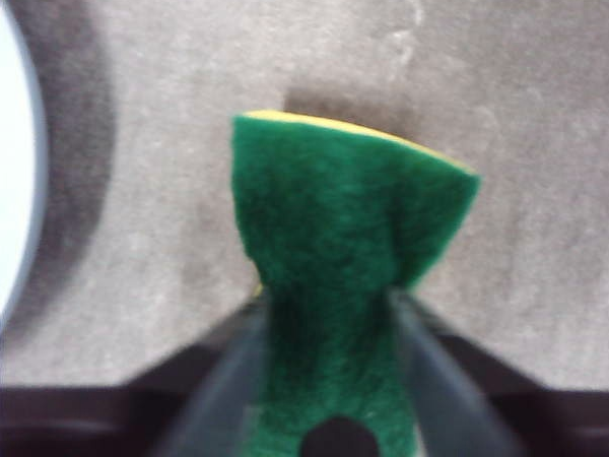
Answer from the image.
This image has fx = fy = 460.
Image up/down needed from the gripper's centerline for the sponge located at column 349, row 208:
Up.
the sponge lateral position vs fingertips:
Right 0.5 cm.
